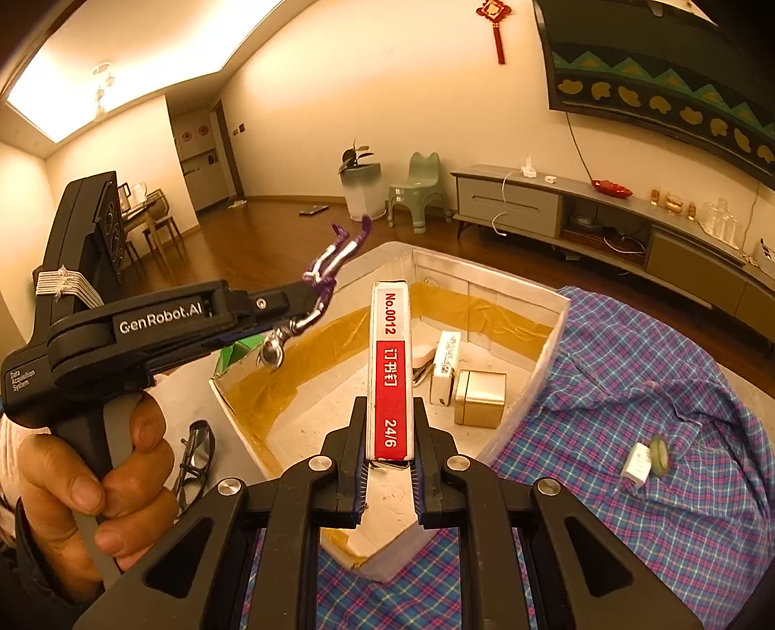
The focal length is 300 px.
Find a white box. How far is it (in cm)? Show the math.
Pixel: (448, 353)
Opposite edges: (440, 405), (450, 331)
Apparent span = sqrt((450 - 440)^2 + (405 - 331)^2) = 75 px
Actual span: about 8.7 cm
Distance = focal length * actual span / apparent span = 300 * 8.7 / 75 = 34.8 cm
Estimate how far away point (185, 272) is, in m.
2.262
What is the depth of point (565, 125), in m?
1.123
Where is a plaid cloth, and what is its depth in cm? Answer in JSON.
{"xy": [625, 379], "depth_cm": 30.4}
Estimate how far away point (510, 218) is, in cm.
142.2
